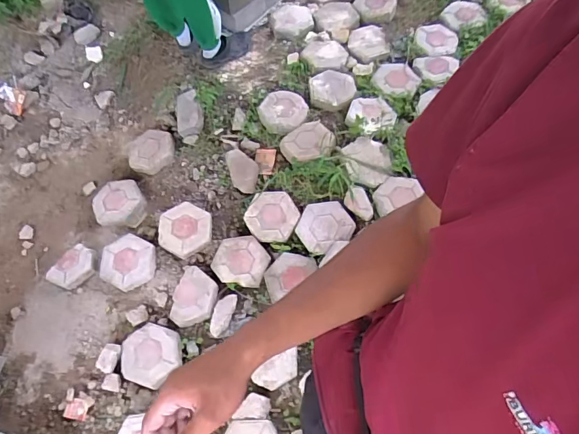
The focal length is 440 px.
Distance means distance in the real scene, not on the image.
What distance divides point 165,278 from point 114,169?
1.954 ft

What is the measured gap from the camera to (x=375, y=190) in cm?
173.1

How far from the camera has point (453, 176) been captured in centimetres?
27.7

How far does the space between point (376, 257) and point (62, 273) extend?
1509 millimetres

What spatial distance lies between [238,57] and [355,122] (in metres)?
0.710

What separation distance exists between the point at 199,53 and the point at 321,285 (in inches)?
71.79

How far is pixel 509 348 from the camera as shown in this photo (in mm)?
216

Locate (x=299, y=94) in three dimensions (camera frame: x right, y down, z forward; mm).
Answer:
(45, -541, 1926)

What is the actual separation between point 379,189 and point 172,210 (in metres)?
0.814

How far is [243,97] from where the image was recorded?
1908mm

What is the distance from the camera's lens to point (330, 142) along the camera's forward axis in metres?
1.760

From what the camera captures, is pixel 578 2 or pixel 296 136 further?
pixel 296 136

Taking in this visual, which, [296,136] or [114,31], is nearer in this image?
[296,136]

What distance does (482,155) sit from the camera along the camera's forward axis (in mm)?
249

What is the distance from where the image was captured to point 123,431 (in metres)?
1.375

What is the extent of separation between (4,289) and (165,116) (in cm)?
97.6

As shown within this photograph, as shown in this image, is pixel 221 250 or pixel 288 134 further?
pixel 288 134

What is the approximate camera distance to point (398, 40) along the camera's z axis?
2.259m

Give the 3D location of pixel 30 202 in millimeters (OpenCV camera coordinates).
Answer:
(-1133, -65, 1860)

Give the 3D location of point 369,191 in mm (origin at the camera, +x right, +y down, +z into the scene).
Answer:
(315, -102, 1726)

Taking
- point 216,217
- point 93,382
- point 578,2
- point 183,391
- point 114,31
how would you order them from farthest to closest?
1. point 114,31
2. point 216,217
3. point 93,382
4. point 183,391
5. point 578,2

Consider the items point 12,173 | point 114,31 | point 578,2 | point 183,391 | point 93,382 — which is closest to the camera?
point 578,2

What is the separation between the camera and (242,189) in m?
1.752
